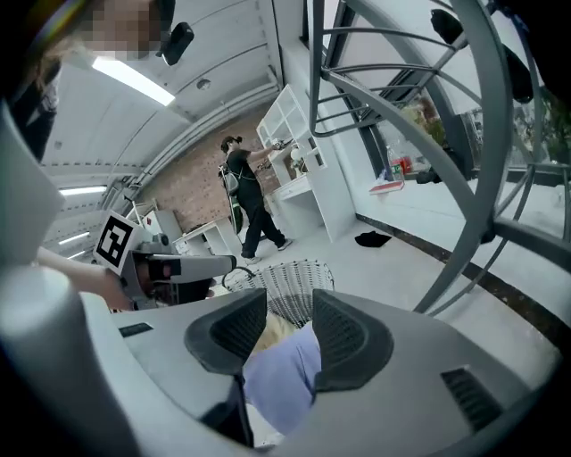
Q: I'd like to know how much farther the spot at pixel x=372, y=128 is than the basket at x=294, y=295 from where the camera is.
A: approx. 661 millimeters
Q: What's the distance from my viewpoint to the spot at pixel x=357, y=139?
A: approx. 1232 millimeters
Q: The spot at pixel x=189, y=196 — depth?
A: approx. 2732 millimeters
Q: If I'm looking through this camera, how far away is the spot at pixel x=220, y=269?
A: approx. 147 millimeters
Q: So how far away from us is the spot at pixel x=285, y=157 in this picture?
A: approx. 2290 millimeters
